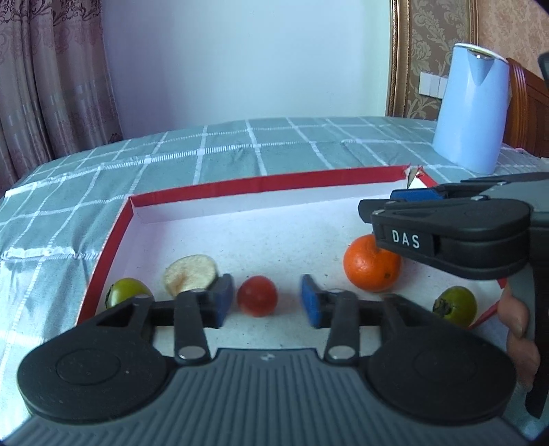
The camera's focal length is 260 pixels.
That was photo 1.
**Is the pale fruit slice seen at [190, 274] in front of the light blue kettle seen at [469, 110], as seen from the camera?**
Yes.

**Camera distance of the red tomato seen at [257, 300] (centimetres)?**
~15.2 cm.

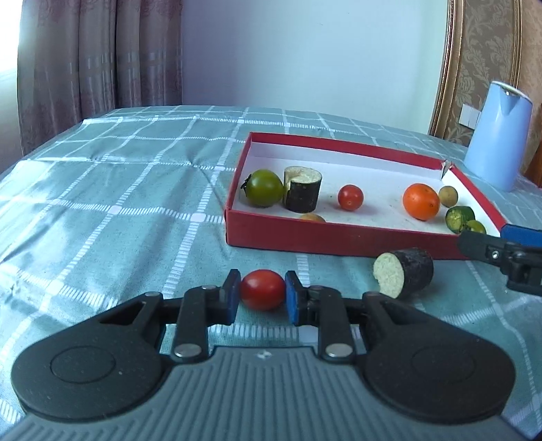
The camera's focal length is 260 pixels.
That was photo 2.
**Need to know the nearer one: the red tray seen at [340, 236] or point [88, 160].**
The red tray seen at [340, 236].

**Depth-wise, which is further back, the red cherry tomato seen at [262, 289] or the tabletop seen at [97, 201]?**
The tabletop.

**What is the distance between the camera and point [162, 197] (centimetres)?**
~24.8 cm.

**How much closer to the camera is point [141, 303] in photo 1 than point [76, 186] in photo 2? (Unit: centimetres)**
16.7 cm.

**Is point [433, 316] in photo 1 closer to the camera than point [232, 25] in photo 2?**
Yes.

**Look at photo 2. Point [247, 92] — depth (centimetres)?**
~113.7 cm.

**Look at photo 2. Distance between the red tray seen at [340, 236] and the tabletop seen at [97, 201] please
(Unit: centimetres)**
~24.4 cm.

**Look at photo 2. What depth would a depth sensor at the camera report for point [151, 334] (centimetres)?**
~7.3 cm.

